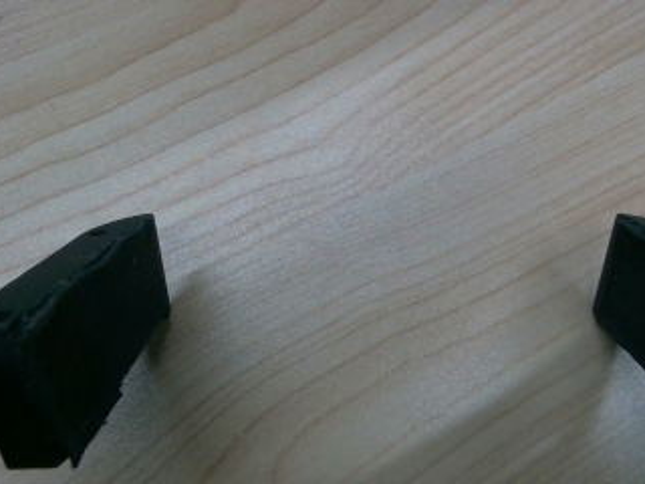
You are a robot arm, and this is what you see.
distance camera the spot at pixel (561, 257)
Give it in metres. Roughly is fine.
0.10 metres
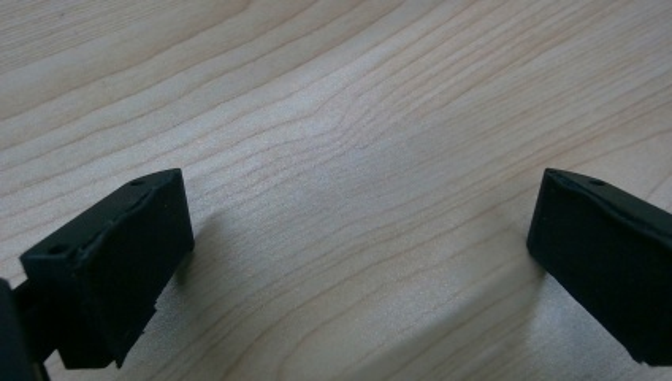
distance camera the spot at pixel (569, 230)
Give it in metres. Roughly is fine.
0.07 metres
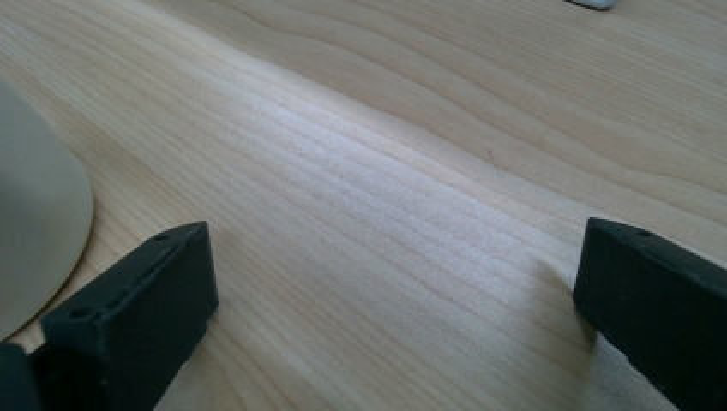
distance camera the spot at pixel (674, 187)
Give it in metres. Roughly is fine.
0.11 metres
